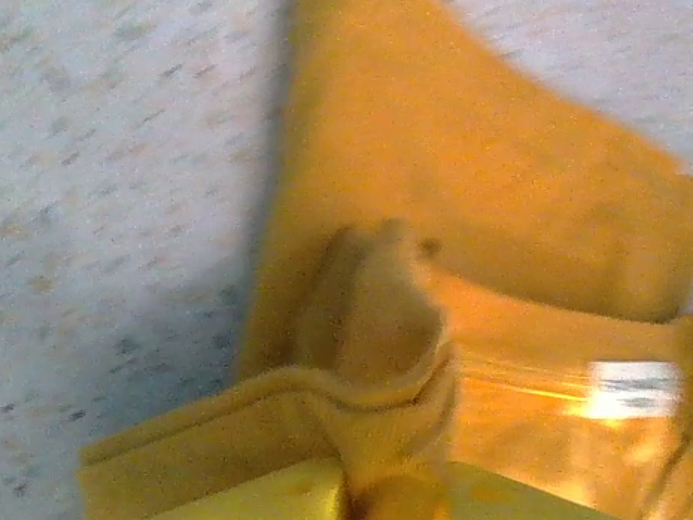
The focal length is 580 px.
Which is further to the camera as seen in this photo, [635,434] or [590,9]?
[590,9]

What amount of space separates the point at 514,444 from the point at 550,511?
8.4 centimetres

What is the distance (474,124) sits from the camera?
18.2cm

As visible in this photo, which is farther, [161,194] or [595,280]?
[595,280]

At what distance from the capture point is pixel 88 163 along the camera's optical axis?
0.13 metres

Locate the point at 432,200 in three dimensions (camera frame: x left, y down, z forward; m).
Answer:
(-0.026, -0.018, 0.172)

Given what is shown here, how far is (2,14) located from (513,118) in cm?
14.3

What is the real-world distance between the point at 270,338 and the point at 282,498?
7.4 cm

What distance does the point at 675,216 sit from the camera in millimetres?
229

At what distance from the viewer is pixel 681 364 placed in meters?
0.19

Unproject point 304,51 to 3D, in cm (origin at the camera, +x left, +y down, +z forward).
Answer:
(1.1, -5.5, 15.6)

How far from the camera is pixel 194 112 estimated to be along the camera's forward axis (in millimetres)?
146

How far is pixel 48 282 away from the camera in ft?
0.43

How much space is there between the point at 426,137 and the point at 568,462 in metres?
0.10

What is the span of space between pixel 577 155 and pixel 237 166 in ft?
0.40

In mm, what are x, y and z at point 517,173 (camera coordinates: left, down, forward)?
(-57, -29, 189)

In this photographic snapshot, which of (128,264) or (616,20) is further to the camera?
(616,20)

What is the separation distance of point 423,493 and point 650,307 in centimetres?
17.0

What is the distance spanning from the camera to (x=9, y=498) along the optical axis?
126mm

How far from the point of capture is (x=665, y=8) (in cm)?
24.7

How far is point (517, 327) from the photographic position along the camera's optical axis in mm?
154

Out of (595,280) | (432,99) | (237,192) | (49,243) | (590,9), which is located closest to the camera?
(49,243)

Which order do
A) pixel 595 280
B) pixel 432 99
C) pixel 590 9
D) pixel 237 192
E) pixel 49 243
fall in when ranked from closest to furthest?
pixel 49 243, pixel 237 192, pixel 432 99, pixel 595 280, pixel 590 9
